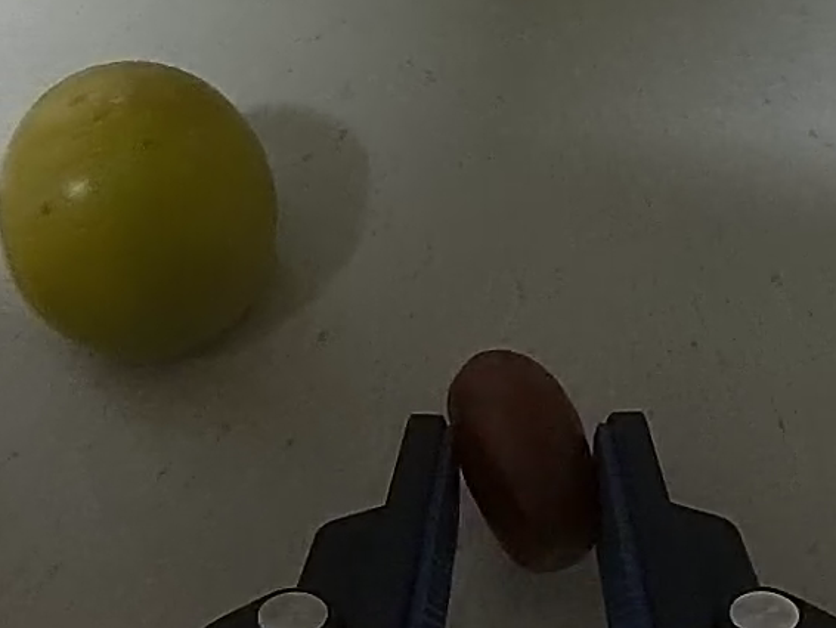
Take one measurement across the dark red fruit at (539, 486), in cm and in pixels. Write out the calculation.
Actual size ≈ 3.1 cm
Edge pixels: (478, 354), (575, 563)
Apparent size = sqrt((575 - 478)^2 + (563 - 354)^2) = 230 px
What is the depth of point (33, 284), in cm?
12.7
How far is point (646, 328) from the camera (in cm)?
15.6
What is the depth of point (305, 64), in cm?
19.1
